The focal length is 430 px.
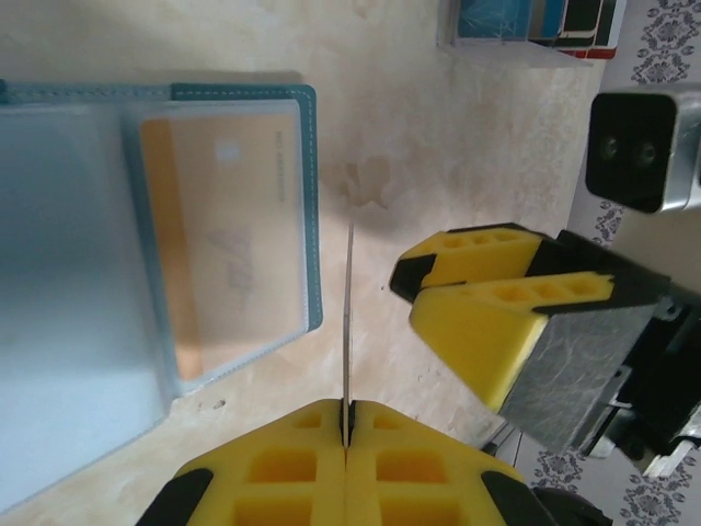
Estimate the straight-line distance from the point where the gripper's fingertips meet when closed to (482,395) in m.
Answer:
0.057

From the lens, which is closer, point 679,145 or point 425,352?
point 679,145

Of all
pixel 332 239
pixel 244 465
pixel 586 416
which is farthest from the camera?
pixel 332 239

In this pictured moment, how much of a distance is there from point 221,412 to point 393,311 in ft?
0.441

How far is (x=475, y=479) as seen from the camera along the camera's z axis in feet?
0.198

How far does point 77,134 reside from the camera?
10.5 centimetres

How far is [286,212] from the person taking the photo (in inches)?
6.58

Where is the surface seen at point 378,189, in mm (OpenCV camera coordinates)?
(19, -42, 232)

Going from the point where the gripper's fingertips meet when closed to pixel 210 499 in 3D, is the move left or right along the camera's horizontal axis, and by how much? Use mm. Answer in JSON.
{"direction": "left", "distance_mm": 18}

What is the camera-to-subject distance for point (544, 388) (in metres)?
0.131

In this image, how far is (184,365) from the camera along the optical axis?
5.79 inches

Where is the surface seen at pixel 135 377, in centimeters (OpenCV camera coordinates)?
(-6.4, 3.4, 13.1)

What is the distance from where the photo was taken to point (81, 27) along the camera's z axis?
0.108 metres

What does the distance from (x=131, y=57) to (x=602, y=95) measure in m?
0.165

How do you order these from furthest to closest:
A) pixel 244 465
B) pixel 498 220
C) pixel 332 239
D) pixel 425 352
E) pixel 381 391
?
pixel 498 220, pixel 425 352, pixel 381 391, pixel 332 239, pixel 244 465

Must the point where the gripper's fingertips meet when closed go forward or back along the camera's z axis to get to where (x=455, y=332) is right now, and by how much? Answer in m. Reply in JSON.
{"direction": "forward", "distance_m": 0.042}

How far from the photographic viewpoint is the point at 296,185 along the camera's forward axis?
168 millimetres

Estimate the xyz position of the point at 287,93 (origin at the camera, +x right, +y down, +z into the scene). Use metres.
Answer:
(-0.021, -0.066, 0.164)

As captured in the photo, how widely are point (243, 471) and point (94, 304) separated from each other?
0.078m

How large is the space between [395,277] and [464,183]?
181 millimetres

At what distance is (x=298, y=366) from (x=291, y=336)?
0.088 ft

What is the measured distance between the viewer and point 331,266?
0.213 metres

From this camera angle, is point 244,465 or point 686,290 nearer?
point 244,465

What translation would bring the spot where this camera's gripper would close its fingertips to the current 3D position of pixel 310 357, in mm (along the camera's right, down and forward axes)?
(-17, 11, 121)

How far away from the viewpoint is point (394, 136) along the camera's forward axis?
234 millimetres

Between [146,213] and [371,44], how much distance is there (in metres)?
0.137
